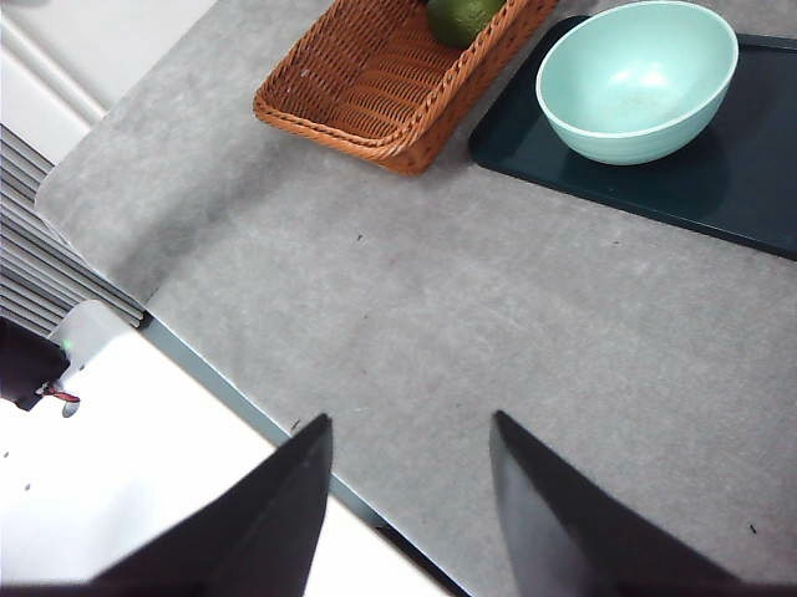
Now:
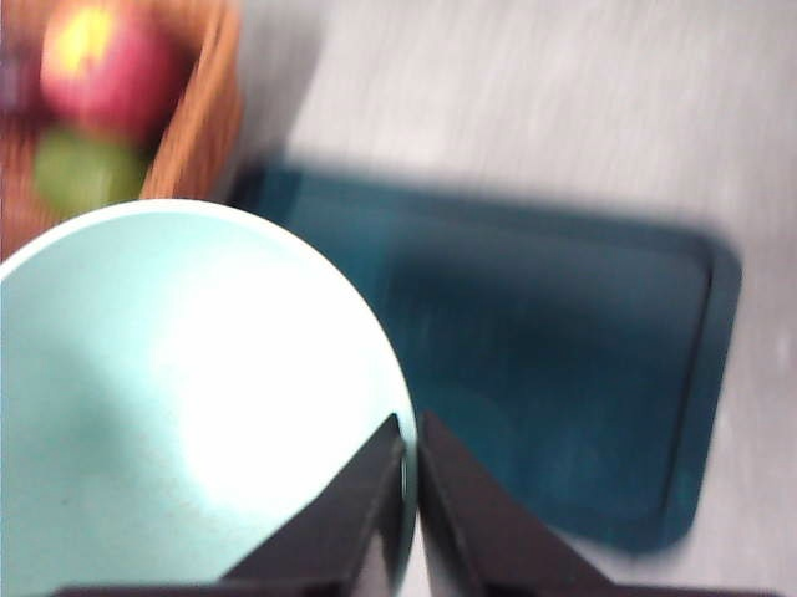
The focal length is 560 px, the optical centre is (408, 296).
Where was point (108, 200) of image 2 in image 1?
[472, 21]
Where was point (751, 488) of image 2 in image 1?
out of view
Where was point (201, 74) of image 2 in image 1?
out of view
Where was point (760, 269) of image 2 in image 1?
out of view
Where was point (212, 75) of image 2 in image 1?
out of view
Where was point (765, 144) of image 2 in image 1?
out of view
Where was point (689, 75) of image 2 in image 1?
out of view
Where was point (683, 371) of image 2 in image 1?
out of view
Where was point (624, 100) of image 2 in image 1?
out of view
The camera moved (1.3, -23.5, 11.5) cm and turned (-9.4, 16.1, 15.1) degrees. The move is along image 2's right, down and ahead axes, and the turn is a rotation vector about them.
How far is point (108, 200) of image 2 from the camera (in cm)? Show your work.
In image 1: (472, 21)
Lens distortion: small
With the camera's turn undone = (472, 21) rotated by (9.4, -16.1, -15.1) degrees = (215, -100)
Parallax in y = -100 - 200 = -300 px
Pixels from centre = -100 - 296 = -396 px
Depth = (focal length · move down - pixels from centre · move ahead) / parallax = (560 · (-23.5) - (-396) · 11.5) / (-300) = (-13160 - (-4554)) / (-300) = -8606 / (-300) = 28.7 cm
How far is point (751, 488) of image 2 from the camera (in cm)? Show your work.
In image 1: out of view, so can't triangulate
Estimated depth ≈ 23.6 cm
